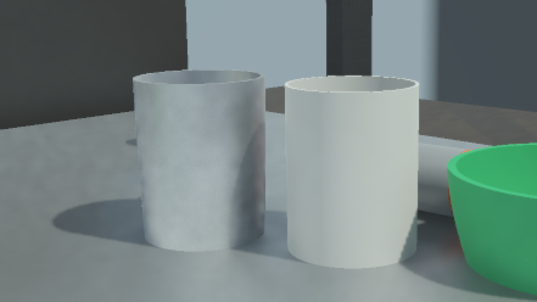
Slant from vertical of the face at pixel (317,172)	0 degrees
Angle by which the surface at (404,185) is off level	90 degrees
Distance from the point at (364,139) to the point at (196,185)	0.110 m
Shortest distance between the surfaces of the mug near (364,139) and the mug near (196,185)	0.019 m
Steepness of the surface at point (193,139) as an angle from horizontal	89 degrees
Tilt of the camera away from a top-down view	78 degrees
